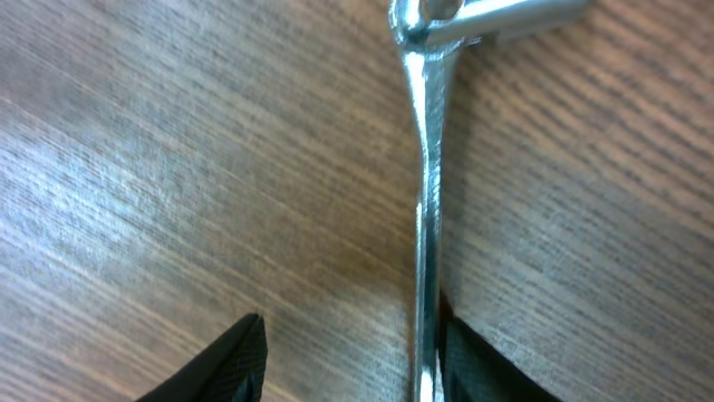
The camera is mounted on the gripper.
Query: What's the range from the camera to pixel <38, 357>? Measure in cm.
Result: 10.9
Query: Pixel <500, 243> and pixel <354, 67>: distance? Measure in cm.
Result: 5.6
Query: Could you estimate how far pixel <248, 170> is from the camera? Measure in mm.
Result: 90
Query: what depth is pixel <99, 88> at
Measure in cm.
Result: 8.8
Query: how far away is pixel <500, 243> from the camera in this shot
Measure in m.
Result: 0.090
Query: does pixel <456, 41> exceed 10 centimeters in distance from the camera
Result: no
